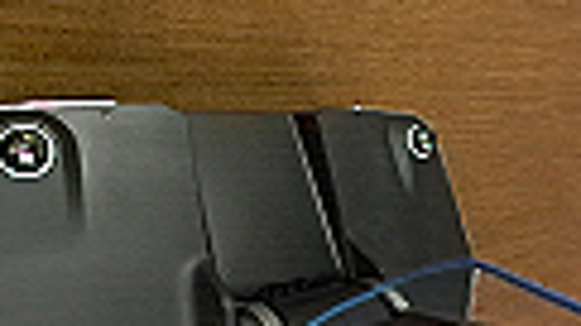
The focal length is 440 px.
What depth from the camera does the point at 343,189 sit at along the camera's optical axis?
599 mm

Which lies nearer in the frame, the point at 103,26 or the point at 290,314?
the point at 290,314

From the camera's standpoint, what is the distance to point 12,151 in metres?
0.407

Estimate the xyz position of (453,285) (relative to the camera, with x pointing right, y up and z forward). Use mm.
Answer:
(241, -183, 658)

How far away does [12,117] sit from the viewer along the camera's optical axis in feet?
1.373

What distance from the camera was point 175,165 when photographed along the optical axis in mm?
495

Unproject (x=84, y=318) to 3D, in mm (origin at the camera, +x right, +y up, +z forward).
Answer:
(-201, -152, 406)

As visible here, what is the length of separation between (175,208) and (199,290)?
0.093 meters

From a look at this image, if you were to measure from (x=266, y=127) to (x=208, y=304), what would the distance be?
279mm

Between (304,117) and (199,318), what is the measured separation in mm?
329

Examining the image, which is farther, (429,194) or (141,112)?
(429,194)

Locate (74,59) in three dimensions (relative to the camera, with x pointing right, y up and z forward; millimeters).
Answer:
(-381, 182, 751)

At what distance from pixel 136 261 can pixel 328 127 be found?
321mm

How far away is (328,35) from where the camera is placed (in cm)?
97.9

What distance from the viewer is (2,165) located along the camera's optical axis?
0.403 metres

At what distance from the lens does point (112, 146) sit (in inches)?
18.41

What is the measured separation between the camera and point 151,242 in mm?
453

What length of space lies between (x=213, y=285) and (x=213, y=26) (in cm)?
57.5

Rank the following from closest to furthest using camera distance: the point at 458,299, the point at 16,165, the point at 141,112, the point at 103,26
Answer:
the point at 16,165
the point at 141,112
the point at 458,299
the point at 103,26

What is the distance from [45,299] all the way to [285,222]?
293 millimetres

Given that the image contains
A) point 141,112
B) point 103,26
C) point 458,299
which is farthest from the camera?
point 103,26

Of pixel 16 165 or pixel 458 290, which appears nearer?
pixel 16 165

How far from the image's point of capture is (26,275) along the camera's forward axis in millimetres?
395
